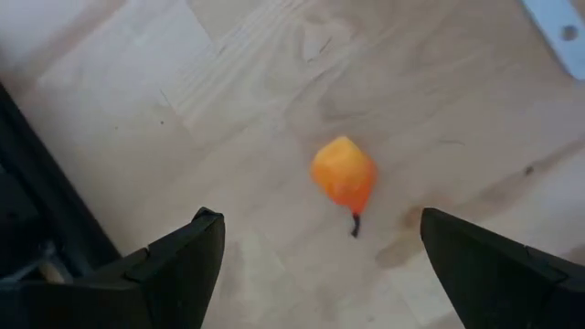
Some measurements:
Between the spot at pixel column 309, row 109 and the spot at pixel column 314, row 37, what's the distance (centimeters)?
3.7 cm
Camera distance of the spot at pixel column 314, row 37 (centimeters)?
15.1 cm
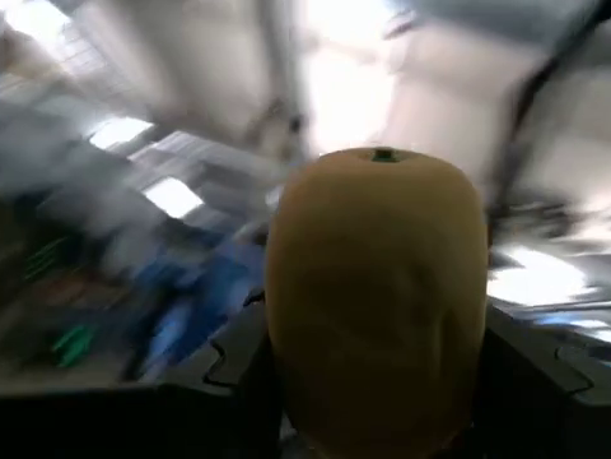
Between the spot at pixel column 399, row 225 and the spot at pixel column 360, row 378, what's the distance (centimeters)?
2.9 cm
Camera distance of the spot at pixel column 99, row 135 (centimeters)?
453.1 cm
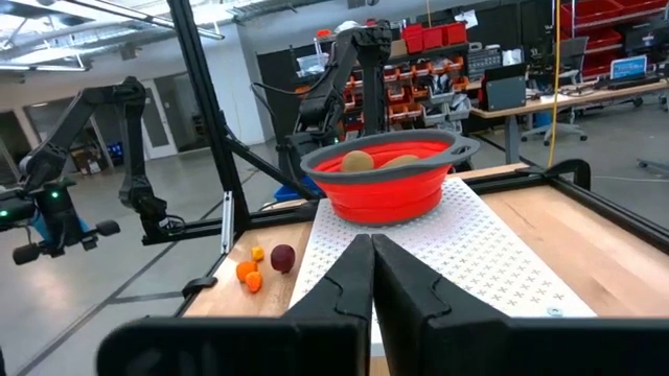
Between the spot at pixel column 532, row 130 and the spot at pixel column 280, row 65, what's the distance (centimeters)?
379.0 cm
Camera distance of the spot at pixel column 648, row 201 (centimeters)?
240.7 cm
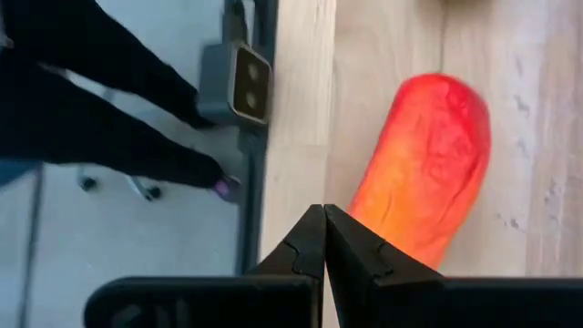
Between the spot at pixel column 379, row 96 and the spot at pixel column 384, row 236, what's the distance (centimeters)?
9.4 cm
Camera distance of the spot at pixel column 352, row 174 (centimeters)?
19.3 cm
